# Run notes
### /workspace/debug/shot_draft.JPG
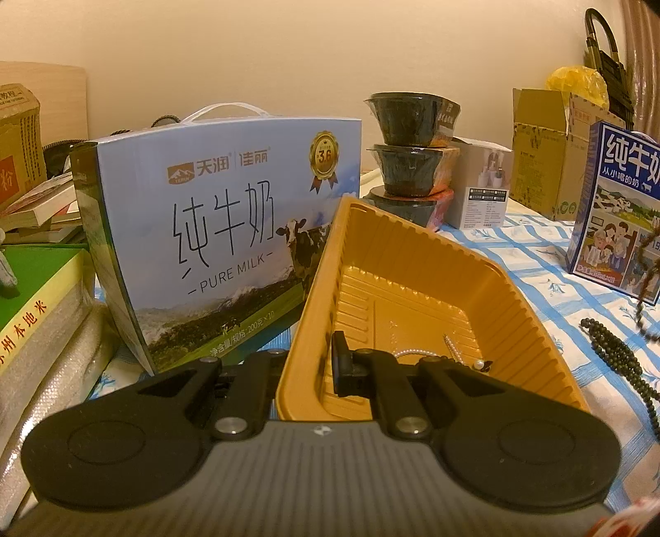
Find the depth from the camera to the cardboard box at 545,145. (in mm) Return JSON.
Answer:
{"result_mm": 711}
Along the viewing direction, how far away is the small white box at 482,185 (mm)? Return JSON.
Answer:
{"result_mm": 558}
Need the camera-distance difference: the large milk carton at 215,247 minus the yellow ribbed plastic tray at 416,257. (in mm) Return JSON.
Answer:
{"result_mm": -116}
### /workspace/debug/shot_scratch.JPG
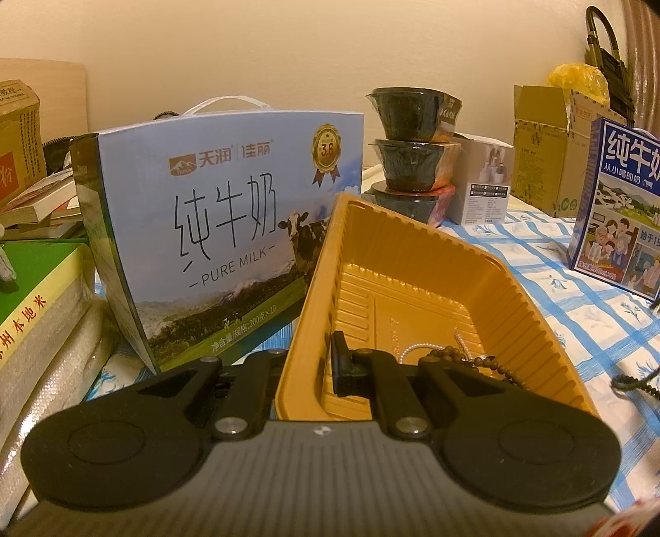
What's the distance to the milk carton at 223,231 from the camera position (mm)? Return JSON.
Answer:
{"result_mm": 208}
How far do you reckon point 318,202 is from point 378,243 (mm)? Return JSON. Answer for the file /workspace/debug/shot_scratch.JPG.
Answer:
{"result_mm": 79}
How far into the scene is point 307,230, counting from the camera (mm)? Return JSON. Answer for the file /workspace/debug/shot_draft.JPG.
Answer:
{"result_mm": 291}
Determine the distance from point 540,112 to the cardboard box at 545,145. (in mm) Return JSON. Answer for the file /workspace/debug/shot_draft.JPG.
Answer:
{"result_mm": 112}
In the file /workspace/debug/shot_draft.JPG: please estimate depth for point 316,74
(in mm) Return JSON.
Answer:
{"result_mm": 953}
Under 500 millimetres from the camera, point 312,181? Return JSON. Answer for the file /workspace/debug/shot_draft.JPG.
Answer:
{"result": true}
